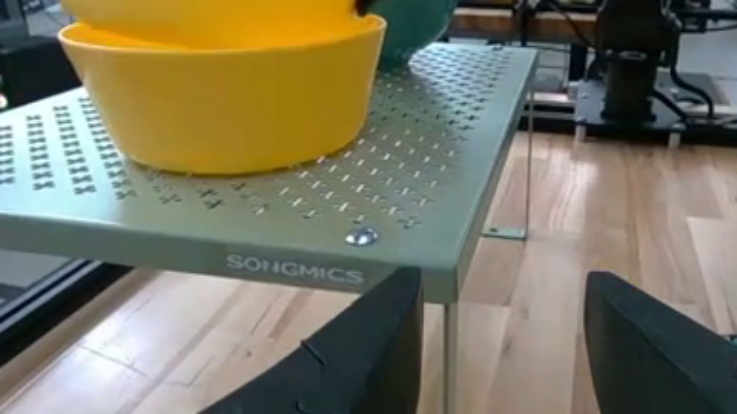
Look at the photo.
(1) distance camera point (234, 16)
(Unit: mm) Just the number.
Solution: 201
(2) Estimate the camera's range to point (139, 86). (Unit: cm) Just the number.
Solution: 21.7
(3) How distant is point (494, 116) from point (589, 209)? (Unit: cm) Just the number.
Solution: 29.8
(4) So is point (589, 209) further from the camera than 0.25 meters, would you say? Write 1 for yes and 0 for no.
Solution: 1
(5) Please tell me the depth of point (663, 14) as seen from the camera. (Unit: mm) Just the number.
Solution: 636
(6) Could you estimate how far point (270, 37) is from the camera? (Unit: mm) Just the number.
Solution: 209
